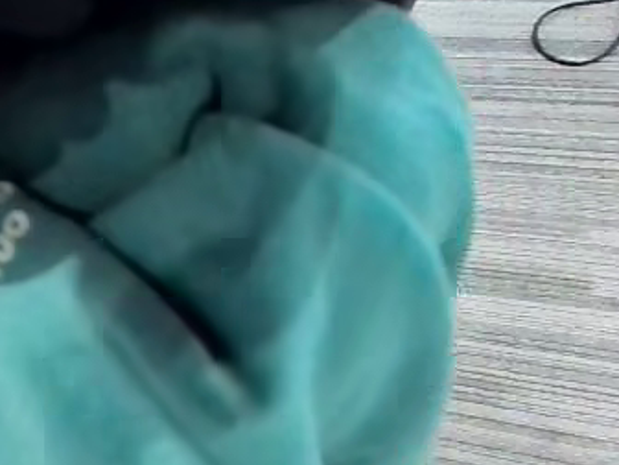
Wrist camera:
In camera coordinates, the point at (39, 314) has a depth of 66 millimeters.
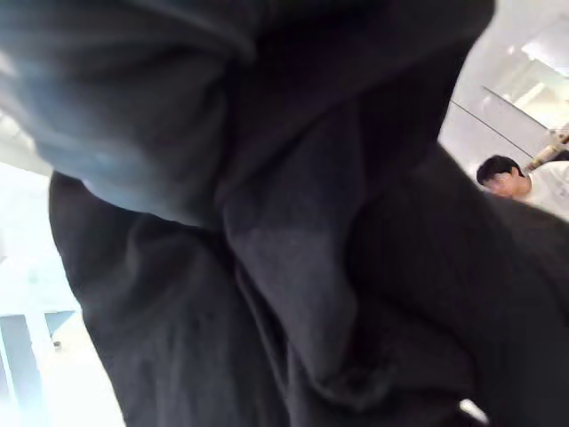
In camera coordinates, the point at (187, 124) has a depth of 70 millimeters.
